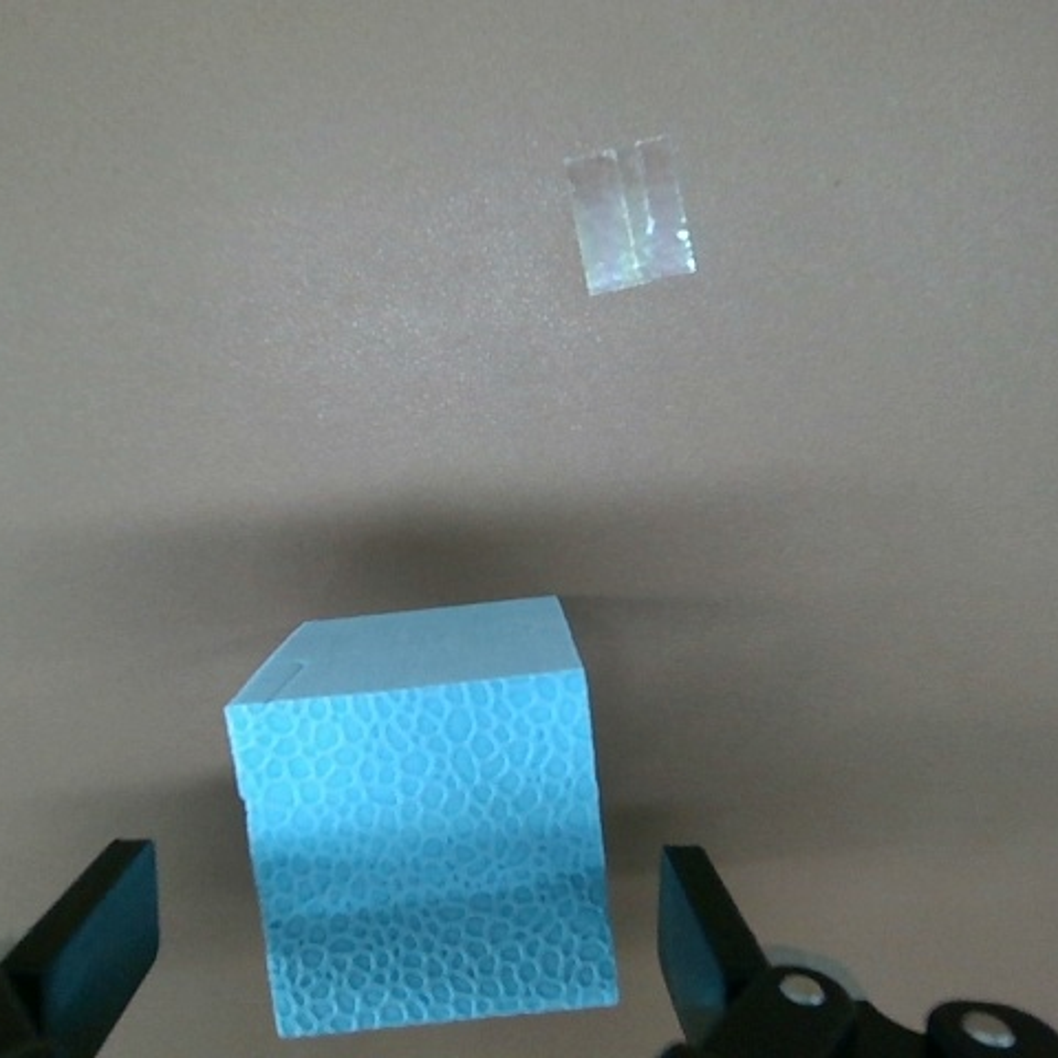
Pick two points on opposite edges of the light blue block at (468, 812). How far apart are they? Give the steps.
Physical size ≈ 5.8 cm
Edge pixels: (251, 835), (595, 799)
Size in the image = √((595 - 251)² + (835 - 799)²) = 346 px
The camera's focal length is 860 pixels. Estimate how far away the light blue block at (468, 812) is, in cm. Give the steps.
Depth = focal length · physical size / size in the image = 860 · 5.8 / 346 = 14.4 cm
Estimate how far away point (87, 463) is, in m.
0.20
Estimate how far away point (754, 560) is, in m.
0.20
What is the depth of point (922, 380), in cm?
19.1
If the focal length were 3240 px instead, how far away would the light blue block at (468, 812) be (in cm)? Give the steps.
Depth = focal length · physical size / size in the image = 3240 · 5.8 / 346 = 54.3 cm
